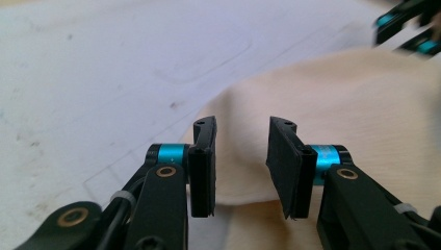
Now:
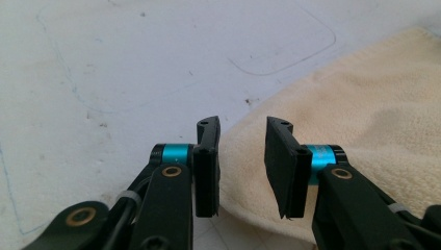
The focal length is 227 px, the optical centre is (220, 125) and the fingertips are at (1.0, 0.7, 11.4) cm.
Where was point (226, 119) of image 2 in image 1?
[154, 123]
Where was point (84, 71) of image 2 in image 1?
[11, 96]
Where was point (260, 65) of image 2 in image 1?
[184, 72]
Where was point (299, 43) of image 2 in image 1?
[219, 49]
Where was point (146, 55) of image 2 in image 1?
[75, 75]
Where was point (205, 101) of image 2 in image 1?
[135, 110]
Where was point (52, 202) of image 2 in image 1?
out of view
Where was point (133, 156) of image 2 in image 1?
[68, 168]
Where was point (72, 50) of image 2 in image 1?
out of view
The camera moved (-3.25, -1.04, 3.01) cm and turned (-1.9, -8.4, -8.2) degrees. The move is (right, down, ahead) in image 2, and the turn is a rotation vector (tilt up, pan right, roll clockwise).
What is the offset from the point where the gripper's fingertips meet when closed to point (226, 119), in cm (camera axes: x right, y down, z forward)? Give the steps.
Same point in image 1: (154, 123)
Lens distortion: small
With the camera's turn undone = (154, 123) rotated by (1.9, 8.4, 8.2) degrees = (190, 109)
Parallax in x = 190 - 226 = -36 px
Pixels from centre = 190 - 220 = -30 px
Depth = (focal length · move right - pixels from centre · move ahead) / parallax = (227 · (-3.25) - (-30) · 3.01) / (-36) = (-737.75 - (-90.3)) / (-36) = -647.45 / (-36) = 18.0 cm
Right of the camera = (x - centre x) · depth / focal length = (226 - 220) · 18.0 / 227 = 0.5 cm
Down from the camera = (y - centre y) · depth / focal length = (119 - 125) · 18.0 / 227 = -0.5 cm
Offset = (right, down, depth) - fingertips = (0.5, -0.5, 18.0) - (1.0, 0.7, 11.4) = (-0.5, -1.2, 6.6) cm
Between the fingers? no
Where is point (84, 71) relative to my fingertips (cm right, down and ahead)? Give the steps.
Same point in image 1: (11, 96)
Lens distortion: small, but the point shifts too little to triangulate reliably
Depth by eye ≈ 18.9 cm
Right of the camera ≈ -11.5 cm
Down from the camera ≈ -4.5 cm
Offset = (right, down, depth) - fingertips = (-11.5, -4.5, 18.9) - (1.0, 0.7, 11.4) = (-12.5, -5.2, 7.5) cm
Between the fingers? no
